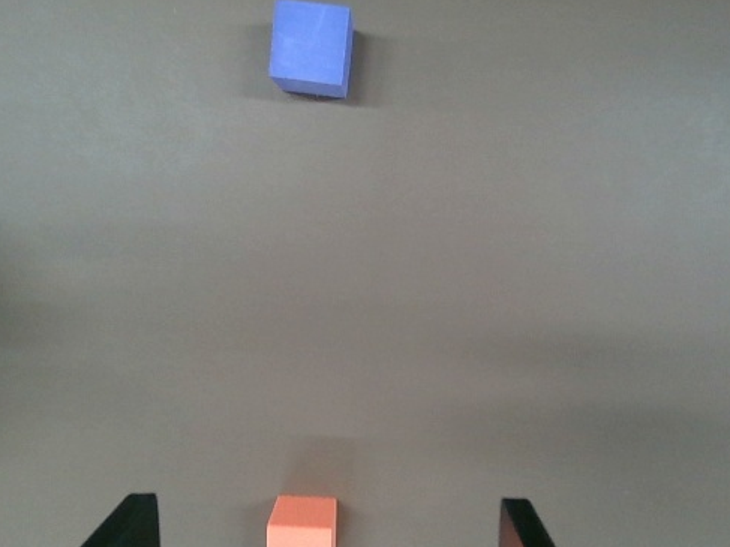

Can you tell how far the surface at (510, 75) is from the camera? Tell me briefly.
I'd say 52.8 cm.

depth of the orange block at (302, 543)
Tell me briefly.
About 52.7 cm from the camera.

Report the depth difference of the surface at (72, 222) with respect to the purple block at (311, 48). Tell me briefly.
by 7.9 cm

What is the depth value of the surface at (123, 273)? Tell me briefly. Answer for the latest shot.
I'd estimate 55.8 cm.

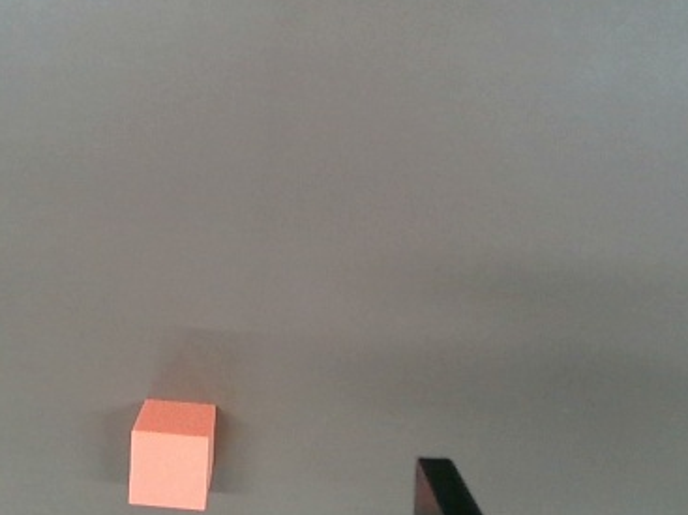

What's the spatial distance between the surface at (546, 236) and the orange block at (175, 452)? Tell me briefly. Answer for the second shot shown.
About 33.9 cm.

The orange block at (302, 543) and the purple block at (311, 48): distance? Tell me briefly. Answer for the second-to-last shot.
About 43.4 cm.

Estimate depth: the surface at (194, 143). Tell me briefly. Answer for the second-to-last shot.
It's about 54.2 cm away.

